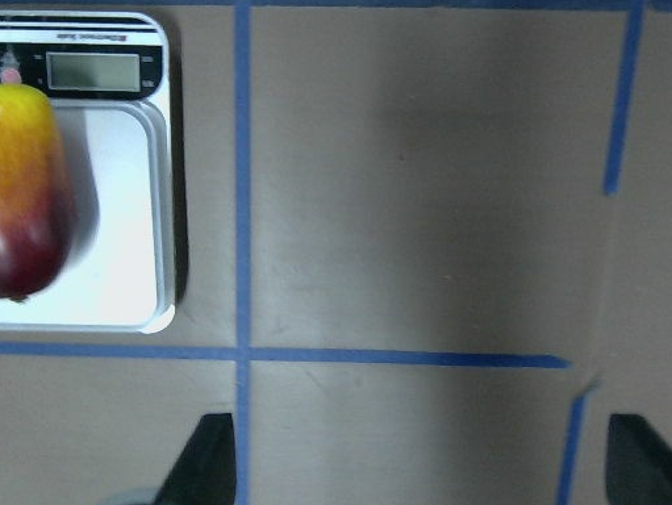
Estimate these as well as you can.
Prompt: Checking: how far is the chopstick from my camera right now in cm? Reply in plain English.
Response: I don't see any chopstick in this image.

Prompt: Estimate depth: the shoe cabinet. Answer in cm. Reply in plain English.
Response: I can't find the shoe cabinet in this picture.

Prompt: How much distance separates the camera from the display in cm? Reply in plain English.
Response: That's 38 cm.

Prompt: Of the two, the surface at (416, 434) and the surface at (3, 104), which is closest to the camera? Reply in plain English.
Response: The surface at (3, 104), by the look of it.

